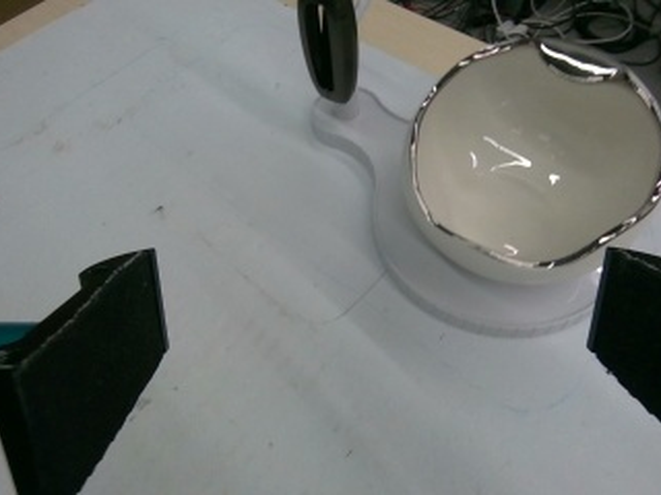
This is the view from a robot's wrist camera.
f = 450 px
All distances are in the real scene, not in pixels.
[INFO] distance between point (498, 407) and point (360, 244): 5.3 in
[INFO] line length point (238, 456) to point (577, 419): 7.5 in
[INFO] camera proximity point (498, 407) vs point (114, 159): point (498, 407)
[INFO] closer one (point (360, 244), point (238, 456)): point (238, 456)
[INFO] depth reading for point (577, 419): 9.9 in
[INFO] lens-to-point (573, 275) distance: 9.2 in
